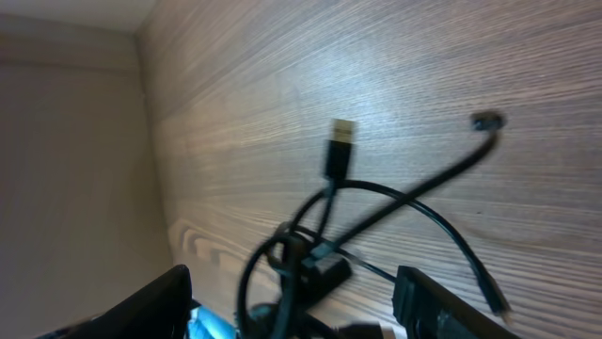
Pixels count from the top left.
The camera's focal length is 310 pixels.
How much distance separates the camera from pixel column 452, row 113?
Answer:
Approximately 28.7 centimeters.
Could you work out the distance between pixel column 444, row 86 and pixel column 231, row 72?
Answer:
Approximately 38.1 centimeters.
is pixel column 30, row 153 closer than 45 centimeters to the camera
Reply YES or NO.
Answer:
NO.
